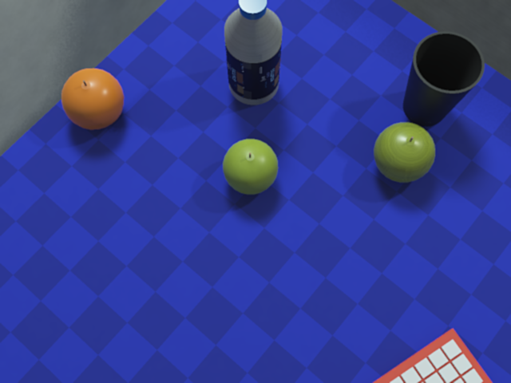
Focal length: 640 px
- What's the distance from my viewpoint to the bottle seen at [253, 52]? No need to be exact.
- 725 mm
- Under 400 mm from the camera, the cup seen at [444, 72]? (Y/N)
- N
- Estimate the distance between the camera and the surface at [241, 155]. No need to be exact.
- 753 mm
